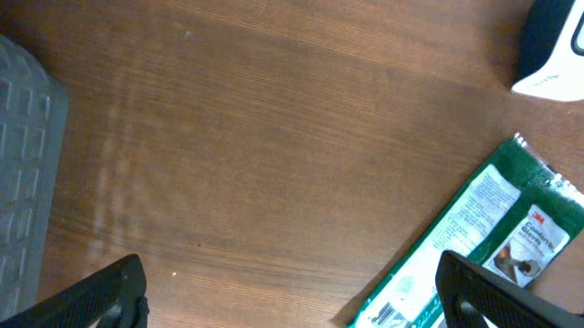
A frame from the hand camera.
you're the gripper. is the thin green packet less than 10 centimetres from your fingertips?
Answer: No.
